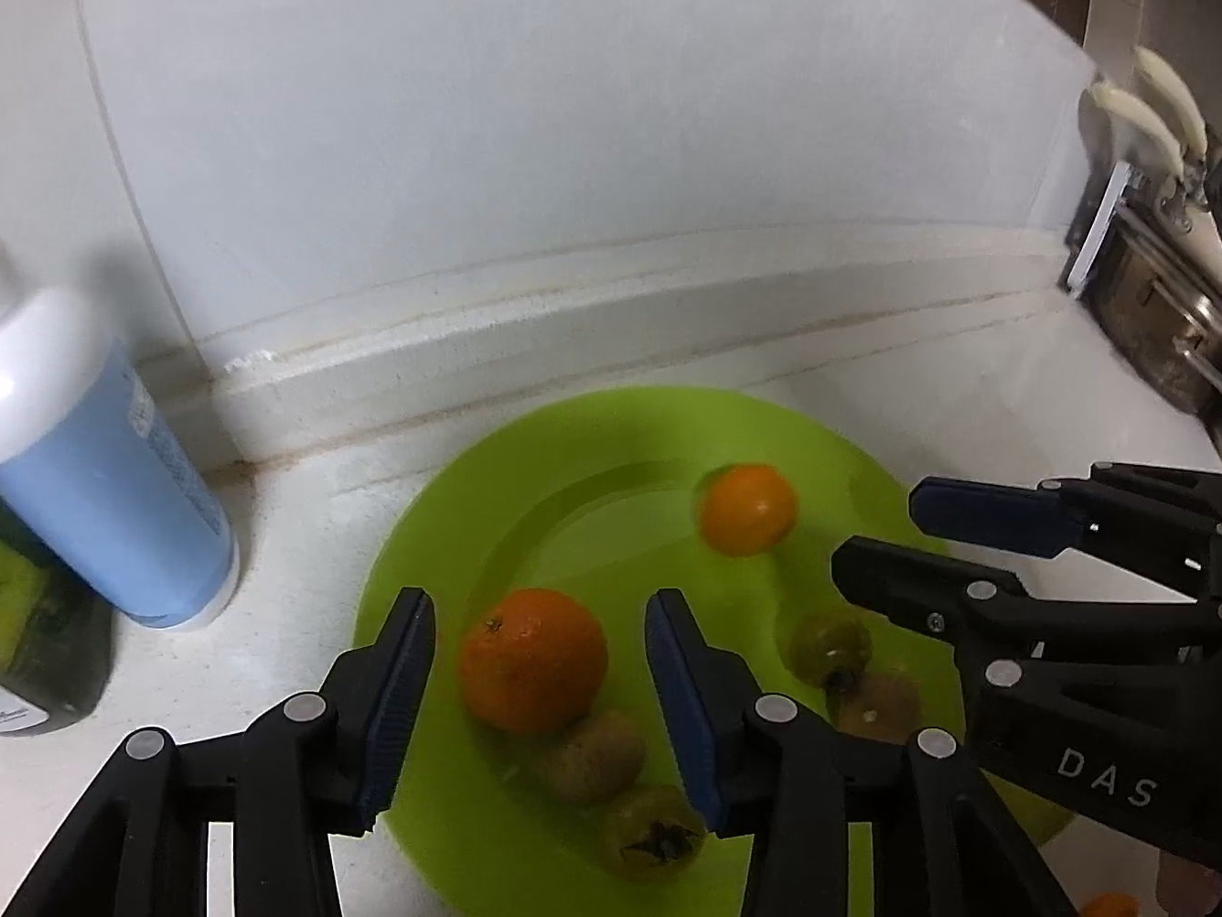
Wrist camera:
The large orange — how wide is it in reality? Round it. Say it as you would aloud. four centimetres
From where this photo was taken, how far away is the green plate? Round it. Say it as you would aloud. nineteen centimetres
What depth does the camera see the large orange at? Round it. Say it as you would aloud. fourteen centimetres
